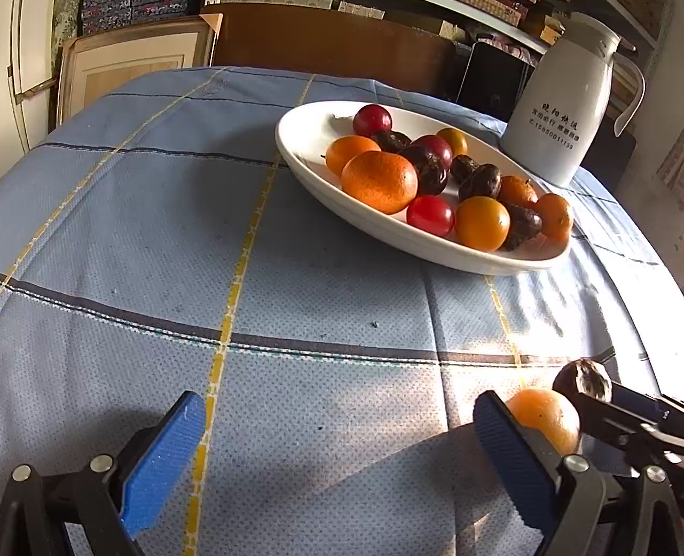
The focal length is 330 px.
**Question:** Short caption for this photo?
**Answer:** Fruit on a blue-covered table

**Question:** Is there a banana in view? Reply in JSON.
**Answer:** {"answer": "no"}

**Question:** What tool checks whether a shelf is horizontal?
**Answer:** A spirit level

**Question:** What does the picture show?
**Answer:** Gripper jaws with blue pads reach over a table with a blue checked cloth, a white dish of mixed fruit and a white jug.

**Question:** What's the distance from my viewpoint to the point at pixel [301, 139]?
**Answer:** 24.9 centimetres

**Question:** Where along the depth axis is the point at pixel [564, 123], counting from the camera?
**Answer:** 36.2 centimetres

